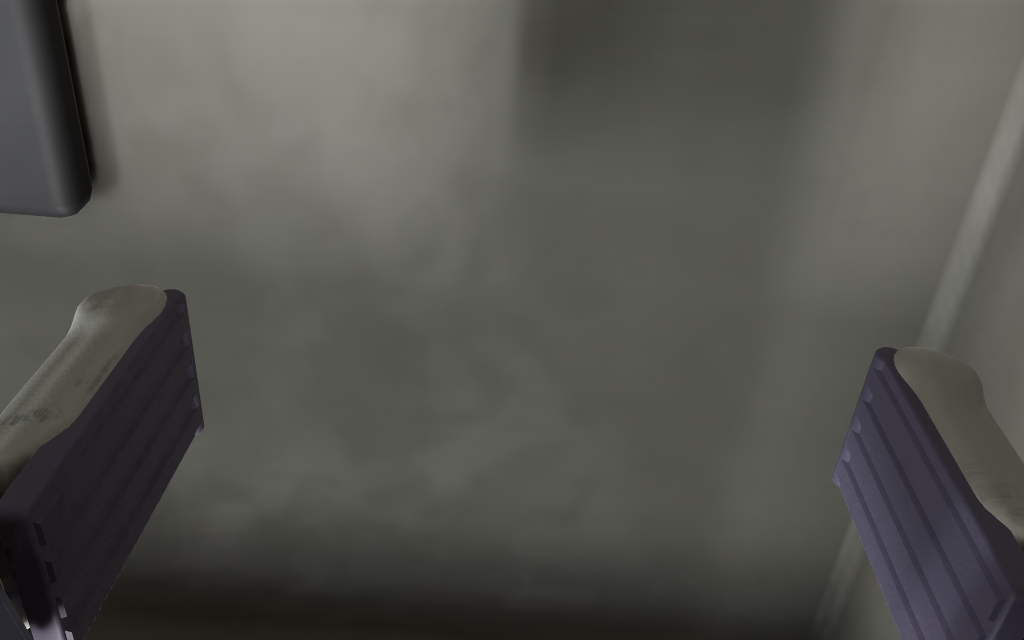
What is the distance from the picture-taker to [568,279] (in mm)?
237

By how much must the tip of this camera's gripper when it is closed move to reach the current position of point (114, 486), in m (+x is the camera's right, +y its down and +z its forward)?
(-0.049, 0.011, -0.026)

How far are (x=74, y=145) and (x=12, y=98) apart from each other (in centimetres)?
1.6

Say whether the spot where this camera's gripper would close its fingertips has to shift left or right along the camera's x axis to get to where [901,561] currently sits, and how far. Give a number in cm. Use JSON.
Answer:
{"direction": "right", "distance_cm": 4.7}

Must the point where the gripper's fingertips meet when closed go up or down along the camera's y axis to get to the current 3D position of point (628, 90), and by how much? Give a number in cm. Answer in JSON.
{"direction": "up", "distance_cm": 6.2}

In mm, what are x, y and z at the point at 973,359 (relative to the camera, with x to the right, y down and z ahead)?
(112, 10, 225)

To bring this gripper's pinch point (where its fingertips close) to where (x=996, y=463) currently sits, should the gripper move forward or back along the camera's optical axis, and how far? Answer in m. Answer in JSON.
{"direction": "back", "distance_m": 0.028}

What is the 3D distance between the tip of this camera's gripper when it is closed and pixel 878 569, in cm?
5.4

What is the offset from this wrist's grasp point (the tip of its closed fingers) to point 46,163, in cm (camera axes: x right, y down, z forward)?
(-10.8, -4.5, 7.4)

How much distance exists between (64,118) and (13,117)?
1.0 cm

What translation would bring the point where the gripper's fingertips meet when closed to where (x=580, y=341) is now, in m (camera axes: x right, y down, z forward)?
(0.016, -0.004, 0.111)

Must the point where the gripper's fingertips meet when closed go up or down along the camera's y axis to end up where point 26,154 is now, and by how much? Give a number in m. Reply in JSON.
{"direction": "up", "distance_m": 0.047}

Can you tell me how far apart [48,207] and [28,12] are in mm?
45

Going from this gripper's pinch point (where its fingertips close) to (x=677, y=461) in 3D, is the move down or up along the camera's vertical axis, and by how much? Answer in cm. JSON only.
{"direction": "down", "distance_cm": 3.2}

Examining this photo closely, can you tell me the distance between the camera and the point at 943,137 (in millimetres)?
213

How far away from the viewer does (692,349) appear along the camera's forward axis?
247mm

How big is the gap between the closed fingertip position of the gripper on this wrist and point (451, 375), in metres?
0.121

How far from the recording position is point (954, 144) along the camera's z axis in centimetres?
21.4

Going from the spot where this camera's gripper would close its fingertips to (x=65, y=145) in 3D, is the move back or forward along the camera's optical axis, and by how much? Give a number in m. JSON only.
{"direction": "forward", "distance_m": 0.074}

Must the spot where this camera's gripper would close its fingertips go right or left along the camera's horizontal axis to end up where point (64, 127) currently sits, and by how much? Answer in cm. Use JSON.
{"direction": "left", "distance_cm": 10.3}
